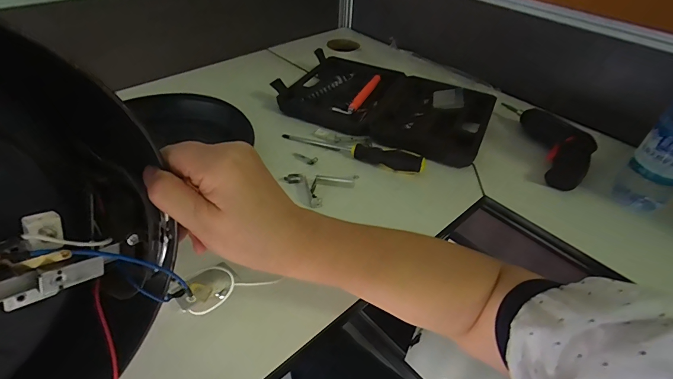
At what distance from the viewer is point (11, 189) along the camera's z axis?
0.177 m

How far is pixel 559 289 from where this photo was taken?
0.272m

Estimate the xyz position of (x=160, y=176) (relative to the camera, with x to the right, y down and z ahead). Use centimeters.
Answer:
(-10.2, -0.8, 20.9)

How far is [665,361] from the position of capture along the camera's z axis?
0.189 meters

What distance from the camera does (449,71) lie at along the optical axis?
2.488ft

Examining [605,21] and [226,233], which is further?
[605,21]

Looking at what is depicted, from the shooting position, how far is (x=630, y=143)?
1.965 ft

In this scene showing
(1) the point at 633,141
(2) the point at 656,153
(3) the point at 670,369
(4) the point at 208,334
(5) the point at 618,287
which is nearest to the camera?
(3) the point at 670,369

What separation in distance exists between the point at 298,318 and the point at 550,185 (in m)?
0.401

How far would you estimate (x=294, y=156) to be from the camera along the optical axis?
1.791ft

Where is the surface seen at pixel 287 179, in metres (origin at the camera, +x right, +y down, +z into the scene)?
(-0.068, -0.013, 0.495)

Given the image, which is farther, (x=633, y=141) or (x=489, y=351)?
(x=633, y=141)

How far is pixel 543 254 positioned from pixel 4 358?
1.843 ft

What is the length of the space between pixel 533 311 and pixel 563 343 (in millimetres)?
36

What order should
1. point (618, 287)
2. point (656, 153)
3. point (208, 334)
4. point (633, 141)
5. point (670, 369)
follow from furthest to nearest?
point (633, 141) → point (656, 153) → point (208, 334) → point (618, 287) → point (670, 369)

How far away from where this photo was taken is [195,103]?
55.2 cm

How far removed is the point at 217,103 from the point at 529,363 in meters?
0.502

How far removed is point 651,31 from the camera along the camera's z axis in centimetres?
50.0

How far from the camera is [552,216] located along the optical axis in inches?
20.68

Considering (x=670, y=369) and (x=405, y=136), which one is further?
(x=405, y=136)

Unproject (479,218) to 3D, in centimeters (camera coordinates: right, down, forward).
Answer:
(22.2, 4.5, 56.2)

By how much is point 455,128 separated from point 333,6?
566mm

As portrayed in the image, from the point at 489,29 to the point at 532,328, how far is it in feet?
2.114
